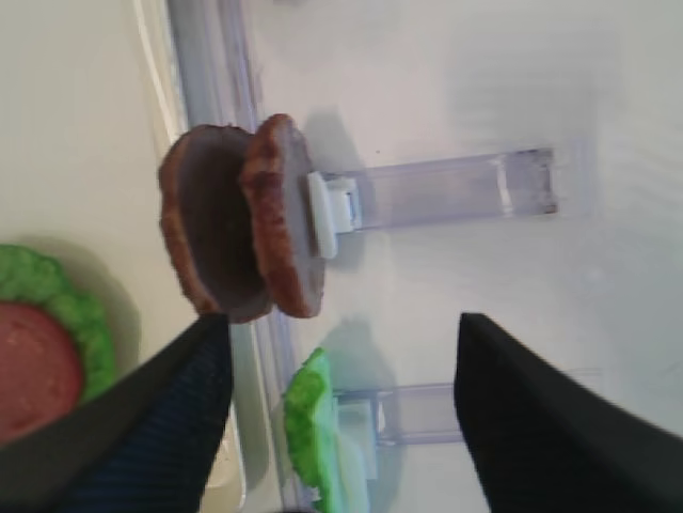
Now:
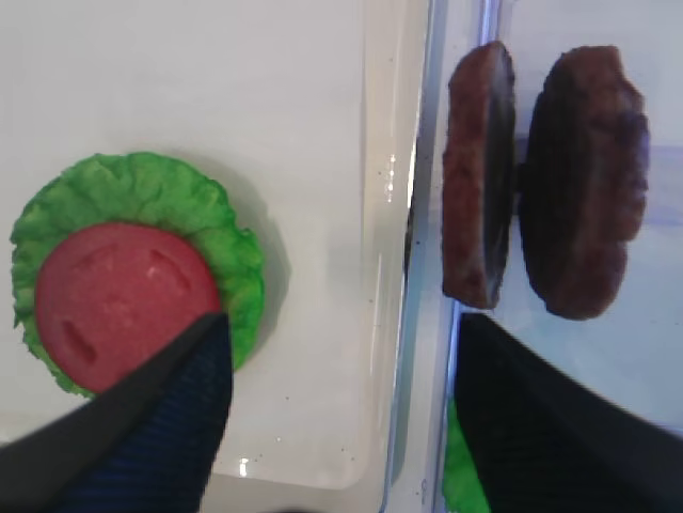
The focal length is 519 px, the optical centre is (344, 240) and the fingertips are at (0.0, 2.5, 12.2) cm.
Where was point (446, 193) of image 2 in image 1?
[168, 248]
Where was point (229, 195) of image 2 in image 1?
[66, 265]
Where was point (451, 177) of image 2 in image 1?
[167, 237]
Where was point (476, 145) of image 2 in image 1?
[173, 212]
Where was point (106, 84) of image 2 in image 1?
out of view
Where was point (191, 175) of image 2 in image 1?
[30, 256]
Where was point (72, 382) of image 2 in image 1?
out of view
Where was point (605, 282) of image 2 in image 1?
[288, 291]
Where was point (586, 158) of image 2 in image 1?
[248, 208]
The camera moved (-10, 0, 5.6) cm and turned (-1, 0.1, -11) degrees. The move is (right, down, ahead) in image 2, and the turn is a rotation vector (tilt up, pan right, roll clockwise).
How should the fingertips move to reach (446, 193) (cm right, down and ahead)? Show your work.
In image 1: (168, 248)
Lens distortion: small
Corrected for the turn = (168, 248) rotated by (1, -0.1, 11) degrees = (169, 205)
Parallax in x = 169 − 446 = -277 px
Pixels from centre = 169 − 344 = -175 px
Depth = (focal length × move right − pixels from centre × move ahead) ÷ parallax = (519 × (-10) − (-175) × 5.6) ÷ (-277) = (-5190 − (-980)) ÷ (-277) = -4210 ÷ (-277) = 15.2 cm
Right of the camera = (x − centre x) × depth ÷ focal length = (446 − 344) × 15.2 ÷ 519 = 3.0 cm
Down from the camera = (y − centre y) × depth ÷ focal length = (193 − 240) × 15.2 ÷ 519 = -1.4 cm
Offset = (right, down, depth) − fingertips = (3.0, -1.4, 15.2) − (0.0, 2.5, 12.2) = (3.0, -3.9, 3.0) cm
Would closing now pinch that exact spot? no
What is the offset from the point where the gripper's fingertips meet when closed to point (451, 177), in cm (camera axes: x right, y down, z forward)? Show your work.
In image 1: (167, 237)
Lens distortion: small
Corrected for the turn = (167, 237) rotated by (1, -0.1, 11) degrees = (171, 194)
Parallax in x = 171 − 451 = -280 px
Pixels from centre = 171 − 344 = -173 px
Depth = (focal length × move right − pixels from centre × move ahead) ÷ parallax = (519 × (-10) − (-173) × 5.6) ÷ (-280) = (-5190 − (-968.8)) ÷ (-280) = -4221.2 ÷ (-280) = 15.1 cm
Right of the camera = (x − centre x) × depth ÷ focal length = (451 − 344) × 15.1 ÷ 519 = 3.1 cm
Down from the camera = (y − centre y) × depth ÷ focal length = (177 − 240) × 15.1 ÷ 519 = -1.8 cm
Offset = (right, down, depth) − fingertips = (3.1, -1.8, 15.1) − (0.0, 2.5, 12.2) = (3.1, -4.3, 2.9) cm
Would closing now pinch that exact spot? no
